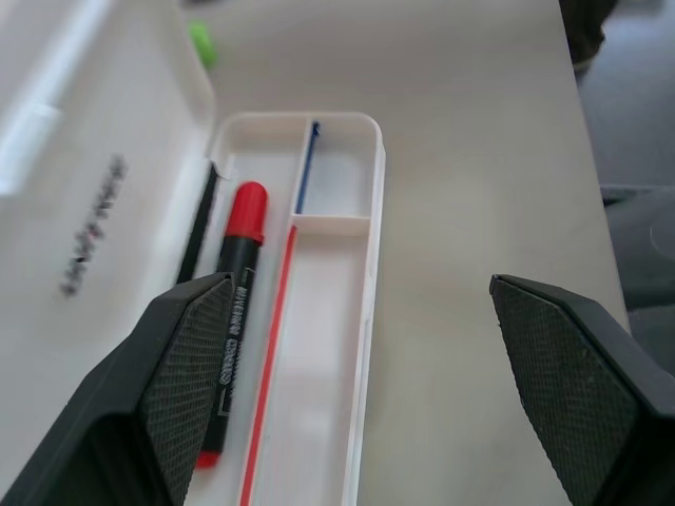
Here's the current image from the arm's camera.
Find the depth of the spot at (90, 36). (Unit: centimetres) Digits only.
12.8
Need depth of the spot at (113, 208) from the camera. (Unit: centimetres) Digits only.
16.1
Depth estimate for the spot at (159, 276), please. (Unit: centimetres) Digits only.
20.0
In this photo, does the spot at (531, 267) lie less than 36 cm from the point the shot was taken from? (yes/no)
yes
